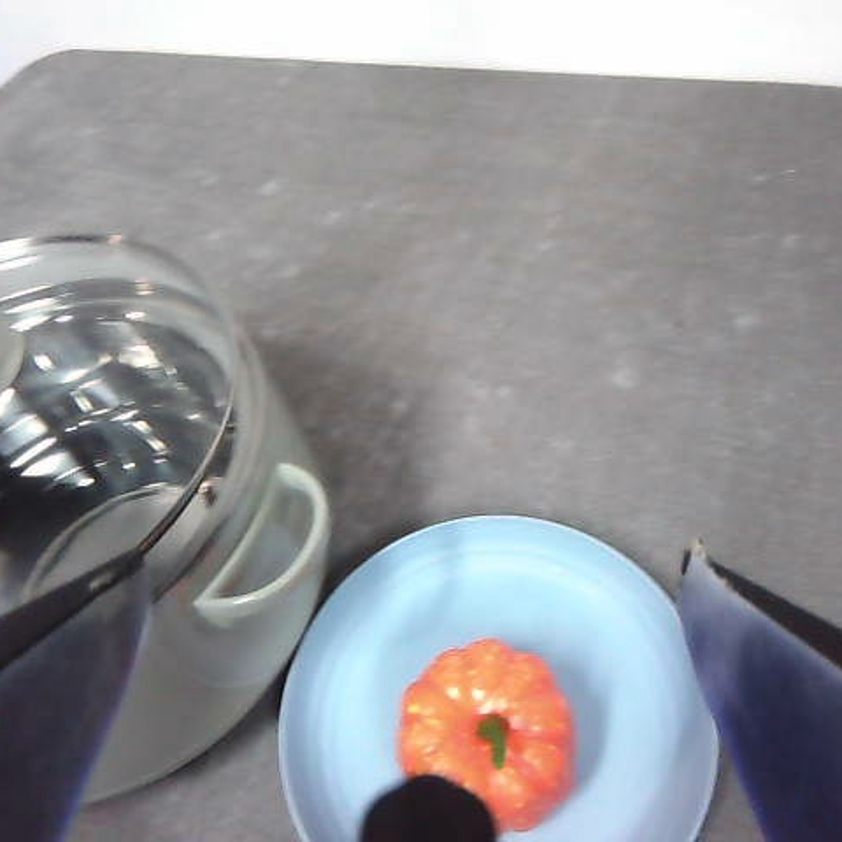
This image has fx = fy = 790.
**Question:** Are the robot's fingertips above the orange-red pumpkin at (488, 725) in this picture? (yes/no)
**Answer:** yes

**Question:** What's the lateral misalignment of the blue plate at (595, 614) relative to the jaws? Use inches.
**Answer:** 3.6 in right

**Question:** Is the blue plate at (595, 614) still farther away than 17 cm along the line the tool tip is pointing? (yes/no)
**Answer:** yes

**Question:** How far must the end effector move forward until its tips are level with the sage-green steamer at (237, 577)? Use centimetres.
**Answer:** 16.5 cm

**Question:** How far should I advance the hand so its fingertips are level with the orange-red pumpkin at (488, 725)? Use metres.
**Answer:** 0.143 m

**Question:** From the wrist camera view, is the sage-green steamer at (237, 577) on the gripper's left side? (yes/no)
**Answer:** yes

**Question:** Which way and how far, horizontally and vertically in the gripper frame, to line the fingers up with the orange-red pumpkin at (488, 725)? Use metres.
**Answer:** 0.030 m right and 0.163 m down

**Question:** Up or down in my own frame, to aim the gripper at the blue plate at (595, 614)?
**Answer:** down

